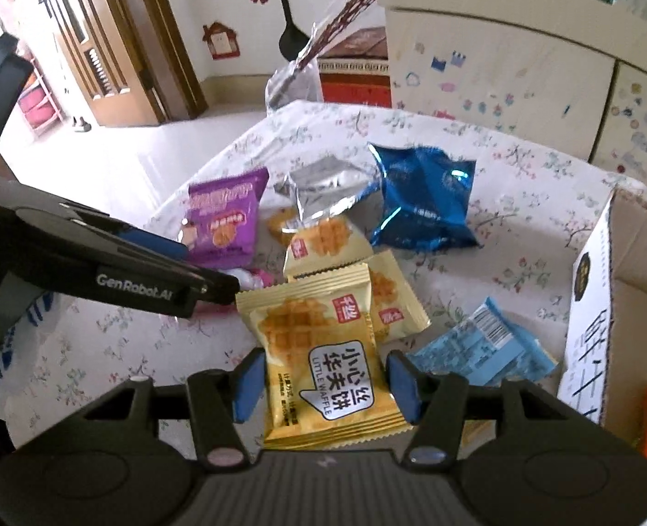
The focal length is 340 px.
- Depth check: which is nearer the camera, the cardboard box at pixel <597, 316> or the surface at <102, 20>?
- the cardboard box at pixel <597, 316>
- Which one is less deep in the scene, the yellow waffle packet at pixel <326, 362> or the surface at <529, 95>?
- the yellow waffle packet at pixel <326, 362>
